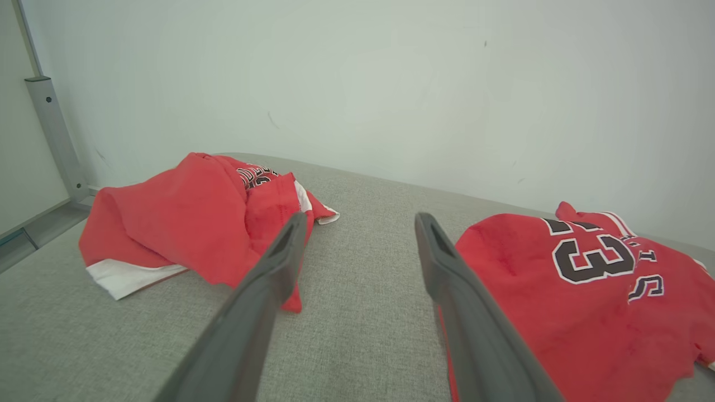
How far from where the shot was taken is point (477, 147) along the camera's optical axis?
0.573 m

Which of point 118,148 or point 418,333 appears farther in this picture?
point 118,148

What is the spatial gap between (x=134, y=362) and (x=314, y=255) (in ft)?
0.469

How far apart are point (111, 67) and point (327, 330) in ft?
2.421

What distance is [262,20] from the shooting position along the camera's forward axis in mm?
504

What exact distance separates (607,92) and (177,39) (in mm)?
855

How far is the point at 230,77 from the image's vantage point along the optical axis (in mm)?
556

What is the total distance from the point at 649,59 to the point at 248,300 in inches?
29.66

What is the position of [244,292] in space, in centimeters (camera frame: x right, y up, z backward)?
(-2.8, -2.5, -7.0)

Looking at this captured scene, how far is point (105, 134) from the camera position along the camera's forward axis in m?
0.643

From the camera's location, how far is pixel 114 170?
0.686 metres

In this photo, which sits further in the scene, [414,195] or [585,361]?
[414,195]

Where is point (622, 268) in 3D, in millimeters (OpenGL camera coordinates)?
(239, -66, -231)

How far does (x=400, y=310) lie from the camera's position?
0.217 m

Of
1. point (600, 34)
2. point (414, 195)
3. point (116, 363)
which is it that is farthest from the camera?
point (600, 34)

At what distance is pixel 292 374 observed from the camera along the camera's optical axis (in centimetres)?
17.0

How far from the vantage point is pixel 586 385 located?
17.8 centimetres

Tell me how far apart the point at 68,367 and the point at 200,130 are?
0.556m

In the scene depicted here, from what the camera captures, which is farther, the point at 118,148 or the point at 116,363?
the point at 118,148

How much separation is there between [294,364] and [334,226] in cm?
14.4

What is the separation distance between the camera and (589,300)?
21.8cm

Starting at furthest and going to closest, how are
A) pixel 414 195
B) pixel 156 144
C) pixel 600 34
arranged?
pixel 156 144
pixel 600 34
pixel 414 195

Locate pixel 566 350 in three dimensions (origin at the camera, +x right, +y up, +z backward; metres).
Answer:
(0.161, -0.119, -0.199)
